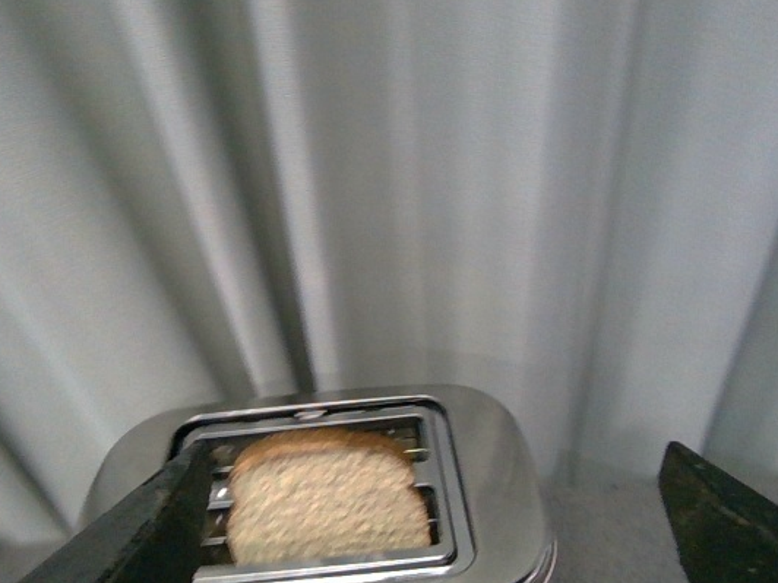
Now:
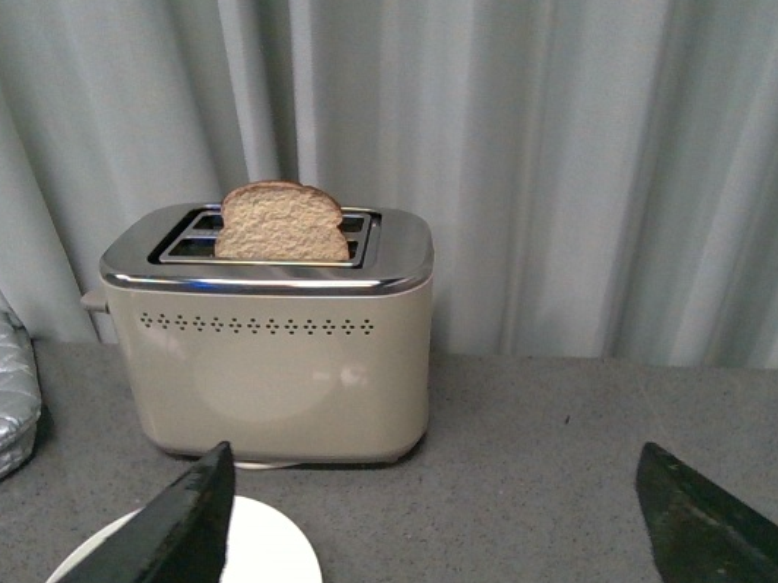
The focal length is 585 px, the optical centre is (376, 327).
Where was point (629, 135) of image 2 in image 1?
[753, 240]
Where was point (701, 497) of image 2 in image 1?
on the gripper
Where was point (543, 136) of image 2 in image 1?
[623, 236]
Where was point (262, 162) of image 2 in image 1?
[256, 326]
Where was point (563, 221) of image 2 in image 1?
[651, 334]
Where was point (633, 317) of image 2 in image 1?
[726, 412]
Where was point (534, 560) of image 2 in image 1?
out of view
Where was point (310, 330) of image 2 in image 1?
out of view
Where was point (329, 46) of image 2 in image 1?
[333, 169]
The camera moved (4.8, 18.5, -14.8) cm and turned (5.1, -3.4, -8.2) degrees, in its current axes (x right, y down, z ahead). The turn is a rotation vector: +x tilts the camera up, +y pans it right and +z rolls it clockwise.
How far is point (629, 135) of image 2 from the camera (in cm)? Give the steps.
In image 1: (753, 240)
Lens distortion: small
Without the rotation = (753, 240) rotated by (-5.1, 3.4, 8.2) degrees = (807, 349)
Parallax in y = 349 − 135 = 214 px
Pixels from centre = 349 − 327 = 22 px
Depth = (focal length × move down − pixels from centre × move ahead) ÷ parallax = (585 × 18.5 − 22 × (-14.8)) ÷ 214 = (10822.5 − (-325.6)) ÷ 214 = 11148.1 ÷ 214 = 52.1 cm
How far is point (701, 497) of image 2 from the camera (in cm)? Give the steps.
In image 1: it moves with the camera, so can't triangulate
Depth by eye ≈ 8.2 cm
